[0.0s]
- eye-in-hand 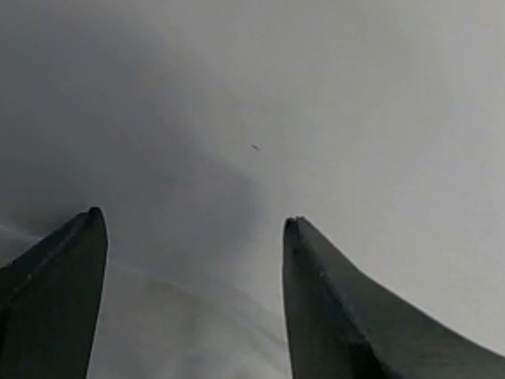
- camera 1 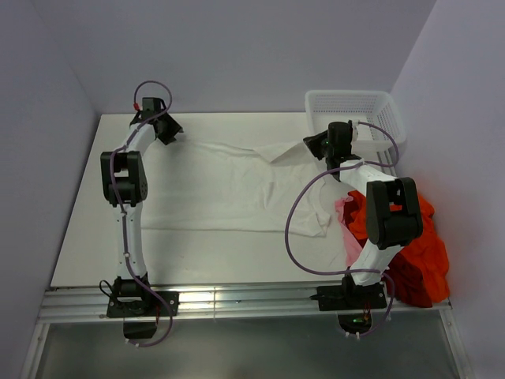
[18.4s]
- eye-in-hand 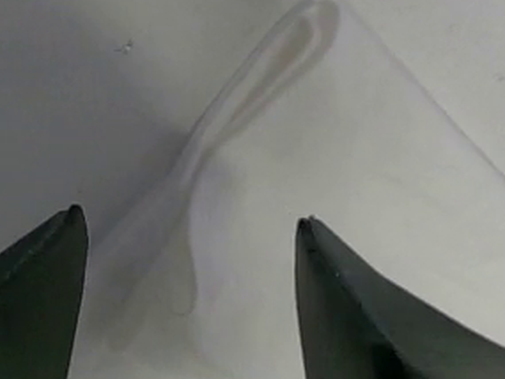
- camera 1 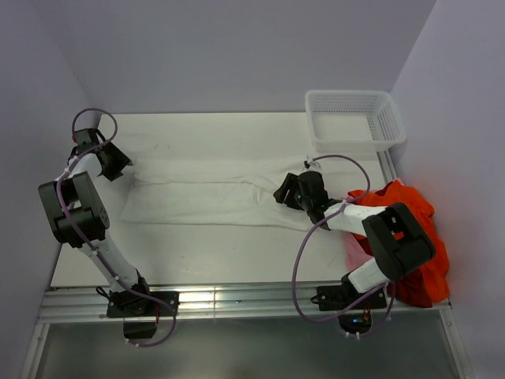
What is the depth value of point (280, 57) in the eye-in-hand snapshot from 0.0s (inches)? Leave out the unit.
6.4

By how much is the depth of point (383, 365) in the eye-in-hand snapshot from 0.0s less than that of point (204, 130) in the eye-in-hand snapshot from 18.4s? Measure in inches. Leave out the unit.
4.8

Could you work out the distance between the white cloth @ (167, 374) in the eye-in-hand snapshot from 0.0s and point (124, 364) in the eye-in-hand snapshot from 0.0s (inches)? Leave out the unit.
0.5

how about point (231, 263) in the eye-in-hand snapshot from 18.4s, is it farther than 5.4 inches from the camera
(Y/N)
Y

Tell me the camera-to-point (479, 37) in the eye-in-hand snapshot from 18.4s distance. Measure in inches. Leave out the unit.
8.9

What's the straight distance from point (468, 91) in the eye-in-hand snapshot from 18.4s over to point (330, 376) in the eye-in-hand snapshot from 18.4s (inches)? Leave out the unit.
6.1

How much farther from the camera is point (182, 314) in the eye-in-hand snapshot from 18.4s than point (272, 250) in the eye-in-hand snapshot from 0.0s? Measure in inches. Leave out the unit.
1.2

